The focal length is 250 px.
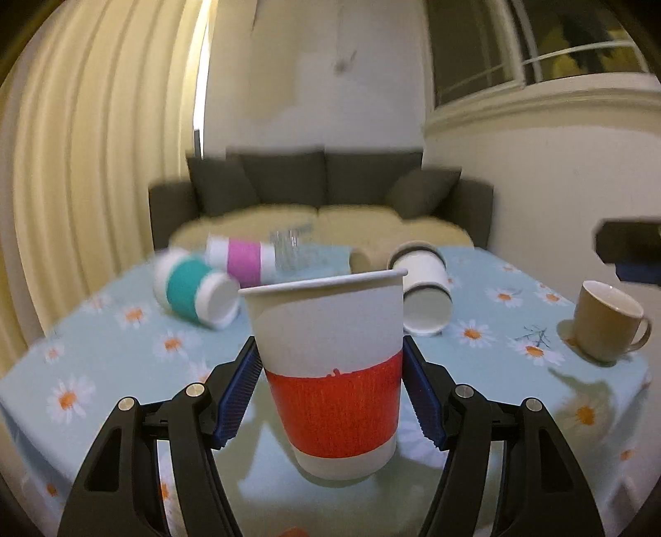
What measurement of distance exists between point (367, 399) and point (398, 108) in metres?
1.653

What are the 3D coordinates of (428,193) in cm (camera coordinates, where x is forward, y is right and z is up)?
(95.9, 39.9, 34.0)

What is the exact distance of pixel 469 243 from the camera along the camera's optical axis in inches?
34.04

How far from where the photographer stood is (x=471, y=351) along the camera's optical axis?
20.6cm

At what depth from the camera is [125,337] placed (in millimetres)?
207

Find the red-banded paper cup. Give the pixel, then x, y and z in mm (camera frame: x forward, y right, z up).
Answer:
(331, 368), at (81, 0, -31)

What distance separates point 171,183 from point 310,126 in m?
0.889

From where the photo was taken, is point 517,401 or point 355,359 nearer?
point 355,359

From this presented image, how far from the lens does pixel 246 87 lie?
1.189 m

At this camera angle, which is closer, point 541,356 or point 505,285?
point 541,356

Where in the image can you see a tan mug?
(605, 322)

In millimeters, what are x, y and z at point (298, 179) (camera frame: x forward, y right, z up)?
(1239, -166, 494)

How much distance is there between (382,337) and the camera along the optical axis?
86mm

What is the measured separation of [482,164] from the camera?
862mm

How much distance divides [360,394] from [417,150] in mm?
1419

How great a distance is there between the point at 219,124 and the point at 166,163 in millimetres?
443

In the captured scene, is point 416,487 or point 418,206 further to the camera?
point 418,206

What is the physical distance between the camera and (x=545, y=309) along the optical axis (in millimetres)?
265

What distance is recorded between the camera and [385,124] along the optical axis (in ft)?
4.329
